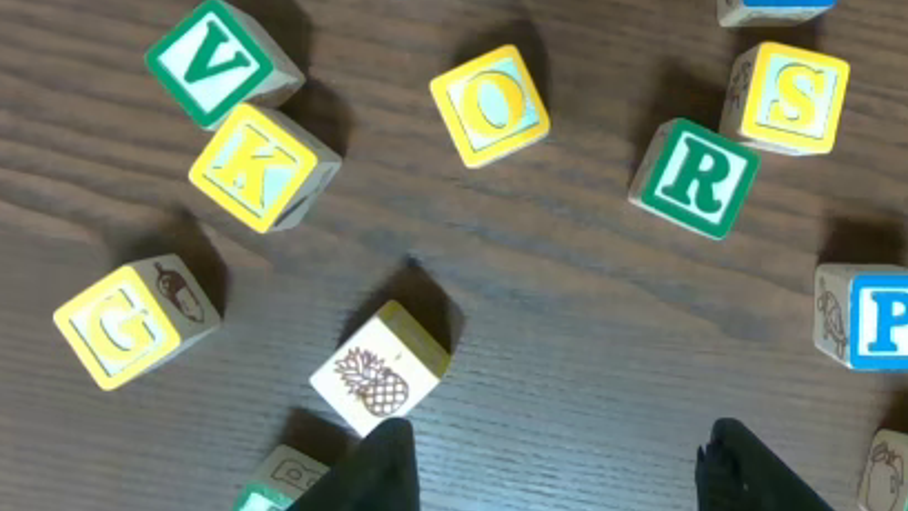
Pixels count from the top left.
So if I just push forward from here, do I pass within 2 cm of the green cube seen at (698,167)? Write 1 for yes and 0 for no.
0
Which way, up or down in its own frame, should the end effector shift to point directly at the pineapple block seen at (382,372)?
down
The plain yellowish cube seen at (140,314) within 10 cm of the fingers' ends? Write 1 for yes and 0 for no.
0
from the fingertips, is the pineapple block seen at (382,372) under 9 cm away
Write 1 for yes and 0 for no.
0
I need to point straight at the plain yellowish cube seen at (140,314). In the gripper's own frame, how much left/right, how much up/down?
12.7 cm left, then 5.6 cm down
